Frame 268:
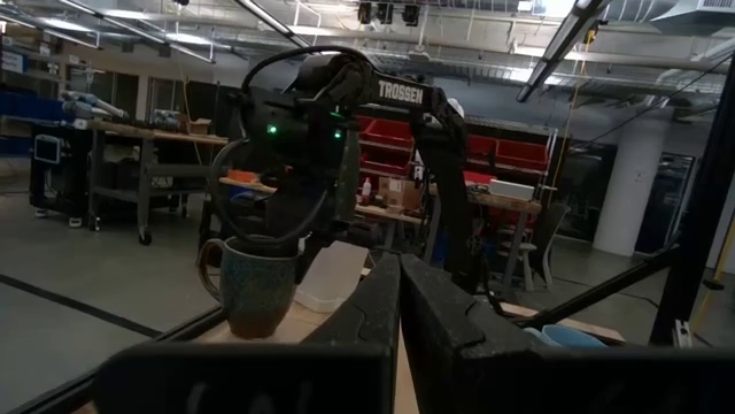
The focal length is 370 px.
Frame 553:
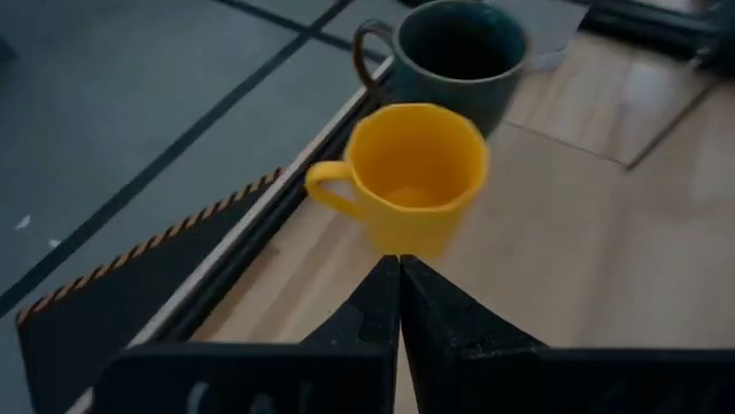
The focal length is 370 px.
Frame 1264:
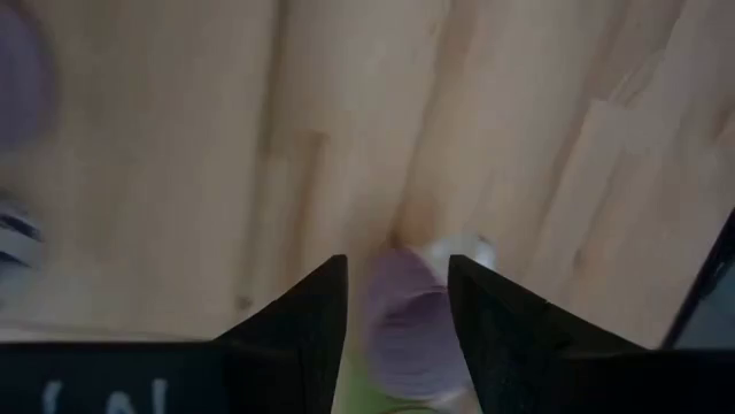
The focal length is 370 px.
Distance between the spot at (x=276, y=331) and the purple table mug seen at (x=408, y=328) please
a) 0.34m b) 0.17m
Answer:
b
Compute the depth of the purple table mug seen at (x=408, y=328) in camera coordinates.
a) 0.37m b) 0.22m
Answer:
b
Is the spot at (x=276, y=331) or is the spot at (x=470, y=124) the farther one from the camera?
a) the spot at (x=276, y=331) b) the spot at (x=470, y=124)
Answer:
b
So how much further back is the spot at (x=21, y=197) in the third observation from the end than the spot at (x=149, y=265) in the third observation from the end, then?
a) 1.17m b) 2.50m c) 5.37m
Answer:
a
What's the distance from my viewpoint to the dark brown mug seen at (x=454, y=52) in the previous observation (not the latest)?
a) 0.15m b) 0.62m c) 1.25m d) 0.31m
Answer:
d
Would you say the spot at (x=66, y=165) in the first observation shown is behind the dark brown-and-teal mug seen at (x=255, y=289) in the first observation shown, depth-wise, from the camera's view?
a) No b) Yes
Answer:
b
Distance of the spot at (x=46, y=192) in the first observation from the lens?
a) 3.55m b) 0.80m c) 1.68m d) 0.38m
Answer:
a
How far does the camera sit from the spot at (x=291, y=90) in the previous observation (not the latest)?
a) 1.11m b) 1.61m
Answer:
b
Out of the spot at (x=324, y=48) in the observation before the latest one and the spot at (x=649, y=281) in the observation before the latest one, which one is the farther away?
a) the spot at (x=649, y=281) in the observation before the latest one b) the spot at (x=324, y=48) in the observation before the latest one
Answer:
b
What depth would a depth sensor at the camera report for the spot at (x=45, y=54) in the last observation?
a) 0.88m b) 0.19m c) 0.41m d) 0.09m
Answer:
b
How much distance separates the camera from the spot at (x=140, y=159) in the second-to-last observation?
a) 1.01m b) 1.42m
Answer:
b
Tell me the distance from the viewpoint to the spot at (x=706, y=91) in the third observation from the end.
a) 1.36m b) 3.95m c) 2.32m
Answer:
b
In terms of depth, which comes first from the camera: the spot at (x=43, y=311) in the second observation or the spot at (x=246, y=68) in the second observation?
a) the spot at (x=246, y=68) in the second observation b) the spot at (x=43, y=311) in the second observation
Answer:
b
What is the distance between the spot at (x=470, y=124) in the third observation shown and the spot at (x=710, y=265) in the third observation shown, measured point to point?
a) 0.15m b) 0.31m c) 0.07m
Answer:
b
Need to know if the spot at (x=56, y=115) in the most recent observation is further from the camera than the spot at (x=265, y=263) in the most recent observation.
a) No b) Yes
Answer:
a
